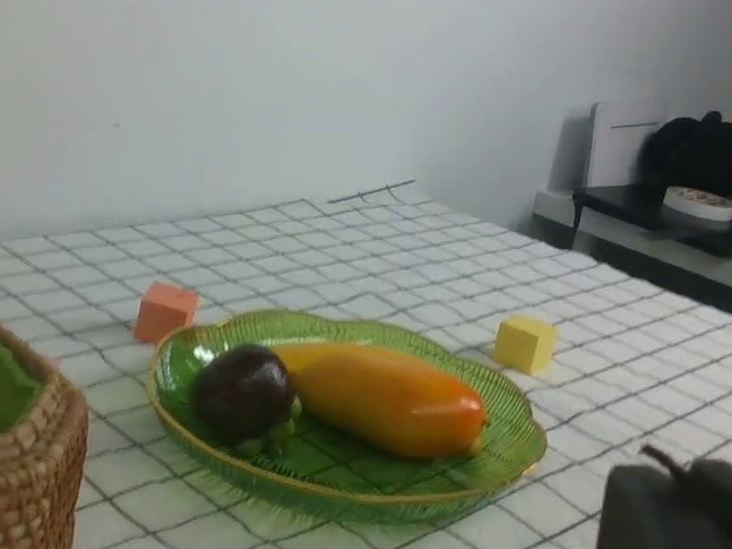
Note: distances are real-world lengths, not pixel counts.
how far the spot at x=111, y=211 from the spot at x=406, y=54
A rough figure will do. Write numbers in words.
forty-one centimetres
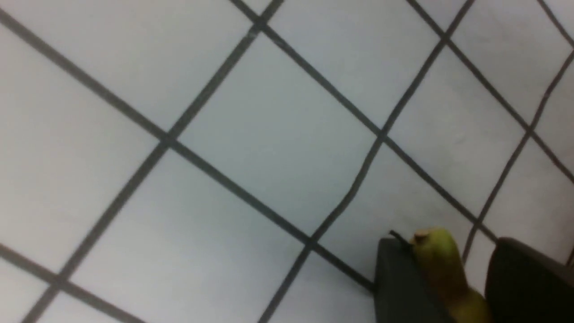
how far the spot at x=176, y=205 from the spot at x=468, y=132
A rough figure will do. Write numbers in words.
ten centimetres
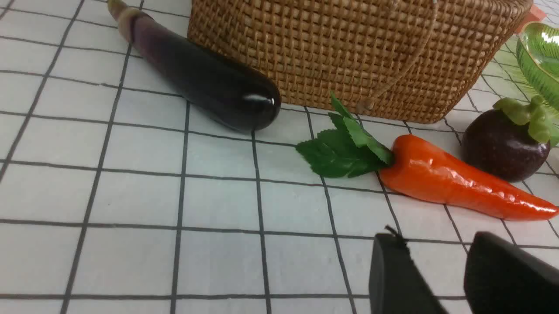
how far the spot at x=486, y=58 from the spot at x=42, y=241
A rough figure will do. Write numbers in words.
thirty-two centimetres
